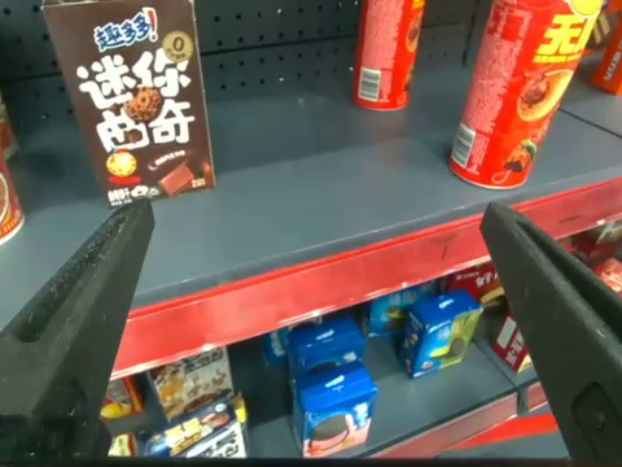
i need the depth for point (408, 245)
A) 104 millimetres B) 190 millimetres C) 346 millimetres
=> C) 346 millimetres
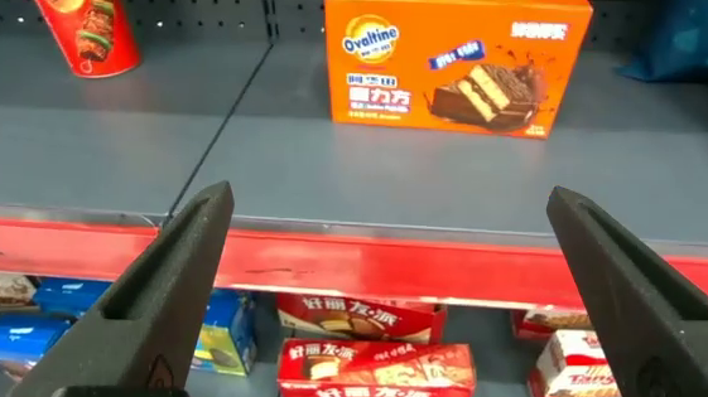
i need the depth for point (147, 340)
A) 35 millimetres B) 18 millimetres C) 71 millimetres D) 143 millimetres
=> C) 71 millimetres
